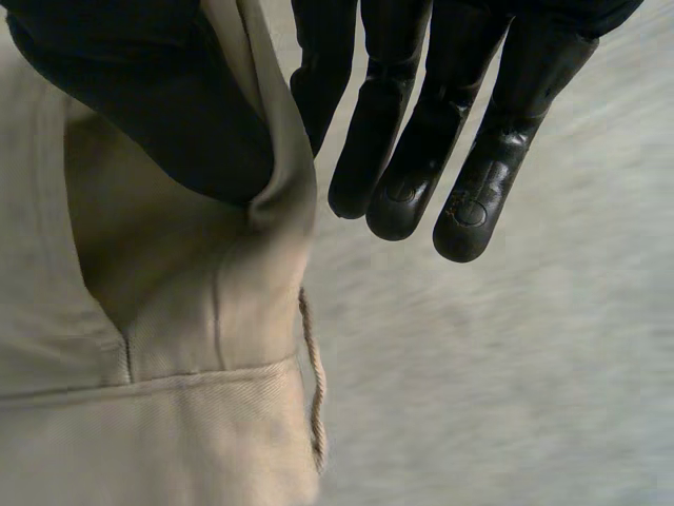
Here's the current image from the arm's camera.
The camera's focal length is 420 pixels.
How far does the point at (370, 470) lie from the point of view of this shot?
0.644 m
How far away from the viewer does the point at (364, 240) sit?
0.695 m
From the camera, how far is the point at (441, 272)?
0.674 m
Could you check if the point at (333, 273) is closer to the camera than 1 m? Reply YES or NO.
YES
